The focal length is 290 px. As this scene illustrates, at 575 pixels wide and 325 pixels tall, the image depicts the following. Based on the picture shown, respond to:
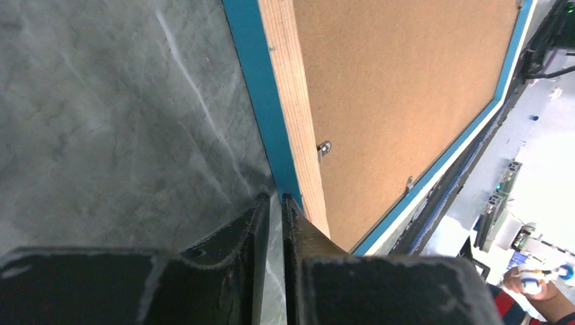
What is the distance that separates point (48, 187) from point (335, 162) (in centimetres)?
13.0

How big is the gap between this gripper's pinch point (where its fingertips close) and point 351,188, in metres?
0.067

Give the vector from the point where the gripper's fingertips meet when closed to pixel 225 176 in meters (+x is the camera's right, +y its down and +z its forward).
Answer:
(-0.021, -0.012, -0.020)

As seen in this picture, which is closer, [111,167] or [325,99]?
[111,167]

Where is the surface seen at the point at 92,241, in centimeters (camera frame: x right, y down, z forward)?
(-6.7, 2.7, 10.0)

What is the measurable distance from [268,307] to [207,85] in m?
0.158

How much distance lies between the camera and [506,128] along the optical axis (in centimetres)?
55.0

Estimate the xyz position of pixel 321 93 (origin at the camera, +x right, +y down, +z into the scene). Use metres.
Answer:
(0.016, -0.034, 0.140)

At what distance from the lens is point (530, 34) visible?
40.2 cm

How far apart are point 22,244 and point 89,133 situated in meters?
0.038

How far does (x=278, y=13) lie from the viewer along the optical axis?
0.305 ft

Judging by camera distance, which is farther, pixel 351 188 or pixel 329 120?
pixel 351 188

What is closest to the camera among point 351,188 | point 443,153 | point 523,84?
point 351,188

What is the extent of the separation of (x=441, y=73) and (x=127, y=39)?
0.718 feet

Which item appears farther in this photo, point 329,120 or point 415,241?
point 415,241

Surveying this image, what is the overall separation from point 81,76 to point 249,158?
0.233 feet

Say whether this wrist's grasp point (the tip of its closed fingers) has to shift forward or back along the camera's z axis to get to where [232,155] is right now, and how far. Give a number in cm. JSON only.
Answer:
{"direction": "back", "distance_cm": 2.2}

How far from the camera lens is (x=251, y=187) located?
0.143 m

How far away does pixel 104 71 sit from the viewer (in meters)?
0.084

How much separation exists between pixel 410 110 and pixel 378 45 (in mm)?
72

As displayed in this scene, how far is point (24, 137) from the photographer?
0.077 metres

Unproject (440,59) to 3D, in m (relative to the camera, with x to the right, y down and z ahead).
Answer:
(0.112, -0.077, 0.212)

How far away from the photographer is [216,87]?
0.110 m

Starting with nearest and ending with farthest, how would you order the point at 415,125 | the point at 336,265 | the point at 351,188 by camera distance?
the point at 336,265 < the point at 351,188 < the point at 415,125

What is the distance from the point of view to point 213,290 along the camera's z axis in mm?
48

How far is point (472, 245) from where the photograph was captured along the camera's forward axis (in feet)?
3.399

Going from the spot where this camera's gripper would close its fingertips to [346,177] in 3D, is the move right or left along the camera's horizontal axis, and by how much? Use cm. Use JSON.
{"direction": "right", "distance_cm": 4.4}
